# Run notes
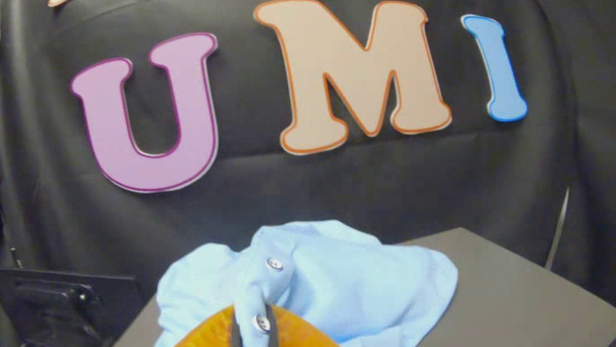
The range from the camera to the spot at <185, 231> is 19.6 inches.
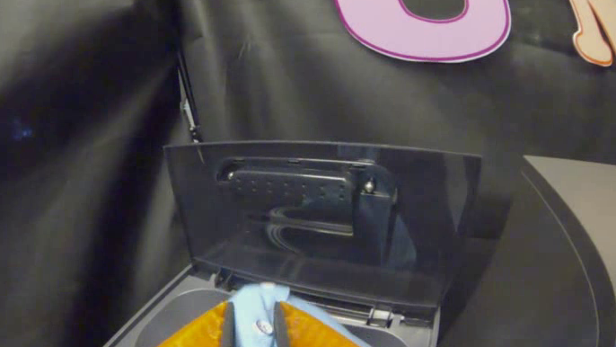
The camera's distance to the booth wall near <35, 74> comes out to 9.5 inches.
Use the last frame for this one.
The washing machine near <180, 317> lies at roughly 12.6 inches from the camera.
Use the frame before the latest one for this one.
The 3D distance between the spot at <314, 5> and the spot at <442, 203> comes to 18.7 inches.
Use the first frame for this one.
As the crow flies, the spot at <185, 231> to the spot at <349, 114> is 14.8 inches.
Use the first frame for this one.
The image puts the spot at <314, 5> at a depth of 17.2 inches.
